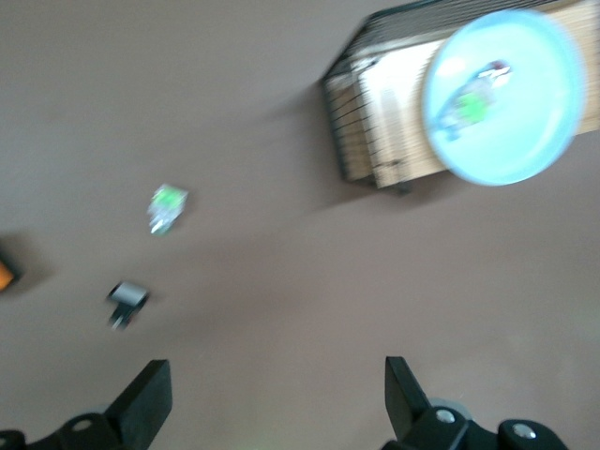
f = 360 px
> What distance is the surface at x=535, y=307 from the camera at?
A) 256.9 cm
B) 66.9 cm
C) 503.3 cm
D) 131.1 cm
B)
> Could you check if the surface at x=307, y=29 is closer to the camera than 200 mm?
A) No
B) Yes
A)
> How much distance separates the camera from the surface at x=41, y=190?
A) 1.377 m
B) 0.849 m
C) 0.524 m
C)
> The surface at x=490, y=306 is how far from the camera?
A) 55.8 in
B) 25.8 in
B)
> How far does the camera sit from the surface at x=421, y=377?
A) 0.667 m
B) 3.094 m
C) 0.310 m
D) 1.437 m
A)
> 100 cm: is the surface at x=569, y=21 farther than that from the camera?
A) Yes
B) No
B)
